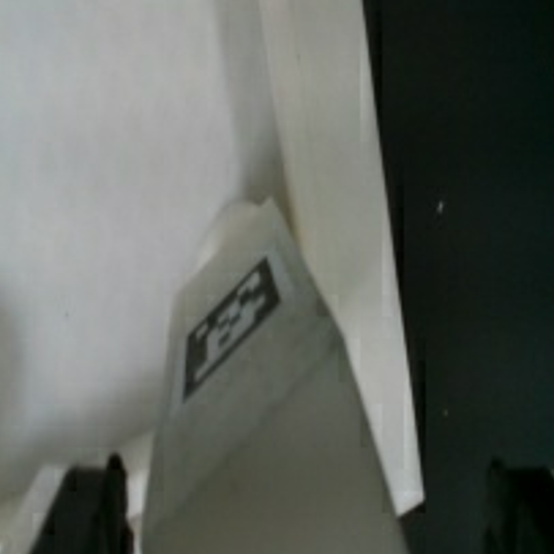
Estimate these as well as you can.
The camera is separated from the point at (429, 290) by 163 millimetres.
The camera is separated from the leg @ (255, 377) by 66 millimetres.
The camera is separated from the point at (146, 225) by 150 millimetres.
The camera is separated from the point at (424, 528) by 169 millimetres.
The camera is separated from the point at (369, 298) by 132 millimetres.
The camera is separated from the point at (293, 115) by 127 millimetres.
